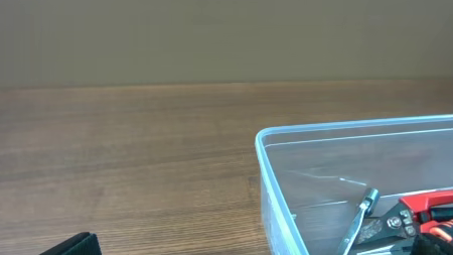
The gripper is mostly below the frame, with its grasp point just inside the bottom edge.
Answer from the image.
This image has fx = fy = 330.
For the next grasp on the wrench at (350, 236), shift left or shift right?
Right
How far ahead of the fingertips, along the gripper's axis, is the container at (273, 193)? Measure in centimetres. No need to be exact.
12 cm
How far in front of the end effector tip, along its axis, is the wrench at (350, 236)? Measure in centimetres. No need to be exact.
17 cm
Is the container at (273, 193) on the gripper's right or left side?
Right
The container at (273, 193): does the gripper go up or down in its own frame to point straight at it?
Down
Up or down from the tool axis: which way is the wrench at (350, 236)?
Down
